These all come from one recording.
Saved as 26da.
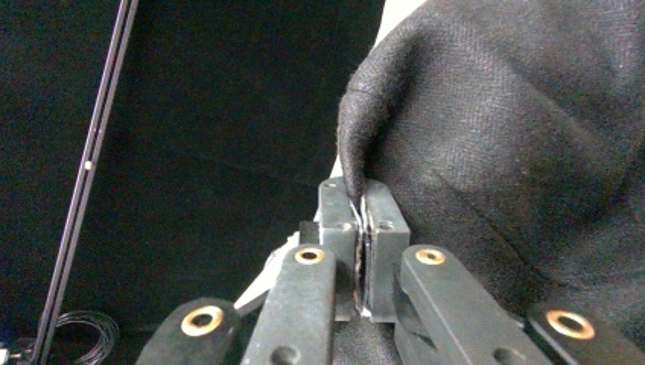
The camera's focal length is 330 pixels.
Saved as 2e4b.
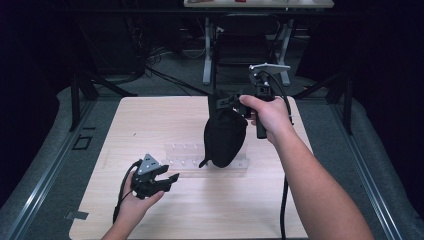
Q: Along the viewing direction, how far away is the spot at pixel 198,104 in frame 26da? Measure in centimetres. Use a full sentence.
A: The spot at pixel 198,104 in frame 26da sits 111.4 centimeters from the camera.
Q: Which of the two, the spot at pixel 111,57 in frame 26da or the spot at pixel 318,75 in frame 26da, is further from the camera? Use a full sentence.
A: Out of the spot at pixel 111,57 in frame 26da and the spot at pixel 318,75 in frame 26da, the one further from the camera is the spot at pixel 318,75 in frame 26da.
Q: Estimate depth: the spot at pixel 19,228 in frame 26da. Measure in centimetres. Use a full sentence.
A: In camera coordinates, the spot at pixel 19,228 in frame 26da has a depth of 98.4 centimeters.
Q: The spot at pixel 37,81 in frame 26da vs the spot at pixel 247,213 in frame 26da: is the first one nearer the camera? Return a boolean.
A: True
